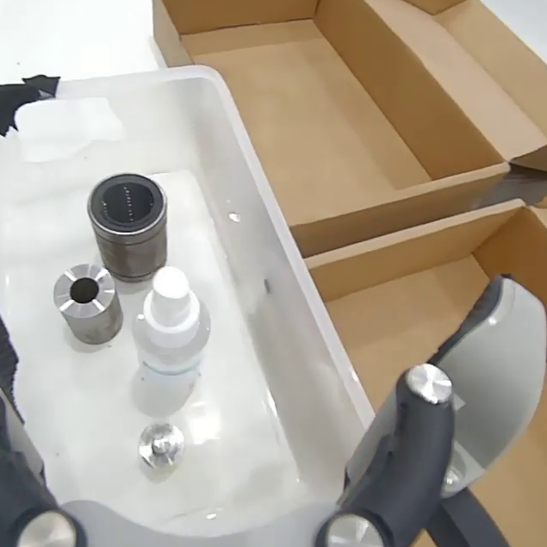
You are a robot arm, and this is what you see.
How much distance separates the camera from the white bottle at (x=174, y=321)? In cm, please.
about 18.1 cm
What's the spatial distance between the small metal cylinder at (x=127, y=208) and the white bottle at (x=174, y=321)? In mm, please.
about 138 mm
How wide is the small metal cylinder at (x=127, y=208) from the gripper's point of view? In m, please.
about 0.046 m
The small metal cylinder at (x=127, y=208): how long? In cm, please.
about 7.7 cm
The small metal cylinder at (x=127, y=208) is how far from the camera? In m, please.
about 0.295 m
